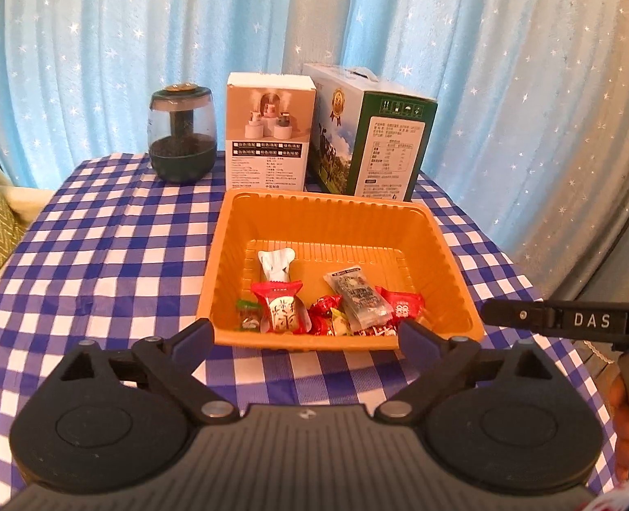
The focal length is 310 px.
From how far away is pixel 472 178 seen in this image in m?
0.80

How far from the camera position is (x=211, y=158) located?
492 millimetres

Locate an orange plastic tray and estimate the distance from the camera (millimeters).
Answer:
[326,202], 383 millimeters

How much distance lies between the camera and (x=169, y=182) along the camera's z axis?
1.617ft

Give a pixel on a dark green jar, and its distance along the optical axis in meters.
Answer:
(182, 140), 0.449 meters

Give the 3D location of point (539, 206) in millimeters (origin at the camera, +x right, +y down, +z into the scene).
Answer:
(831, -171, 881)

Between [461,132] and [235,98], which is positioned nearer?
[235,98]

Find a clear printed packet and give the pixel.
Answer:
(357,299)

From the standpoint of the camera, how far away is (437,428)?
0.170 ft

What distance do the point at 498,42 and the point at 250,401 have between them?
893mm

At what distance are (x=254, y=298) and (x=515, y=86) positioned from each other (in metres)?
0.82

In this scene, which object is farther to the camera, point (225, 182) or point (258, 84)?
point (225, 182)

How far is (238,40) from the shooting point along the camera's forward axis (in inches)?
23.53

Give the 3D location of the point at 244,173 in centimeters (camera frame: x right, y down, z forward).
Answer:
(-11.5, -13.4, 47.8)

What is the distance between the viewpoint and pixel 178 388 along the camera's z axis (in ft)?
0.21

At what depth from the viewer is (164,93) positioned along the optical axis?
40.5 centimetres

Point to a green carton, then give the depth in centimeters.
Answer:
(375, 137), 39.4 centimeters

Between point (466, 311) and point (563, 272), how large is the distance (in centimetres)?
109.0

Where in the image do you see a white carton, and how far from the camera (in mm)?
(269, 132), 439 mm

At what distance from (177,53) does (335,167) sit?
523 mm

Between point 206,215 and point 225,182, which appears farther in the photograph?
point 225,182

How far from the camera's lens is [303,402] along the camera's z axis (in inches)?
10.24

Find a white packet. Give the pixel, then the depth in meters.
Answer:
[276,265], 0.341 meters
